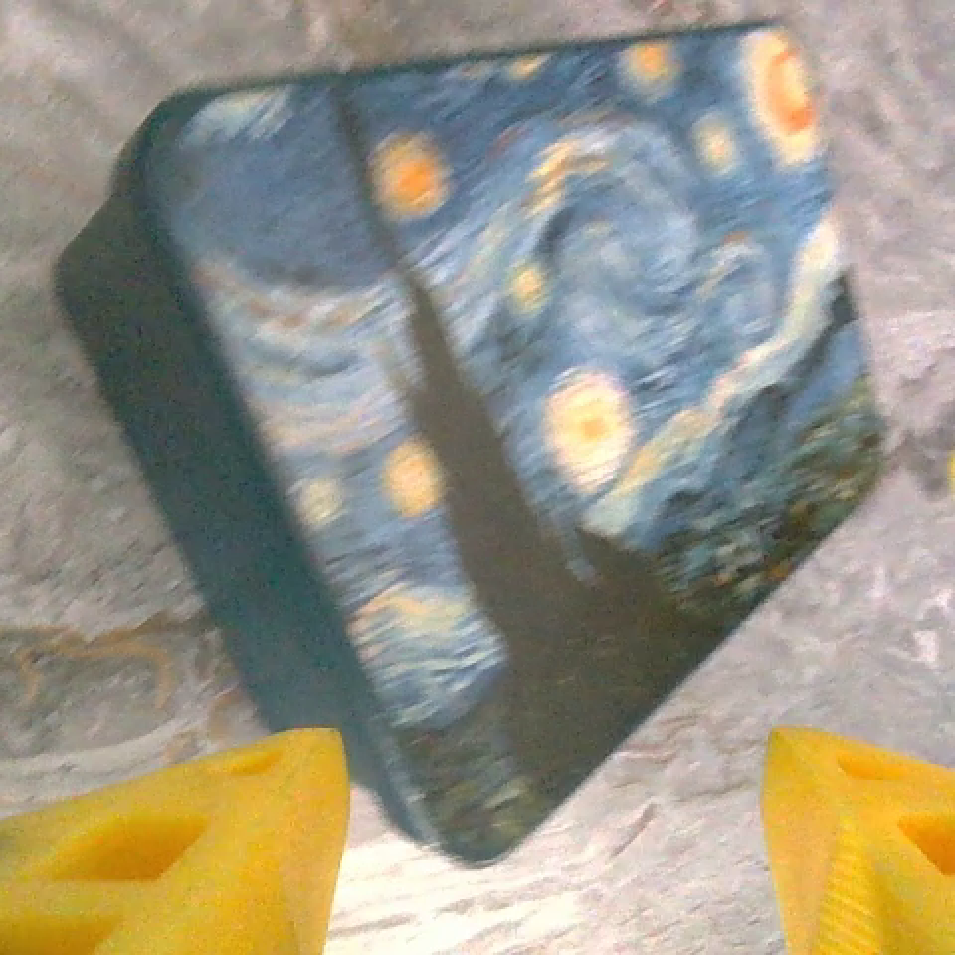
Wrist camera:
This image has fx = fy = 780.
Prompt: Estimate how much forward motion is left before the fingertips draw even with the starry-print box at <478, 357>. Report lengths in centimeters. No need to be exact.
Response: 6 centimeters

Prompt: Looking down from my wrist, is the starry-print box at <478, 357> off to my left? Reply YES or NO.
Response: YES

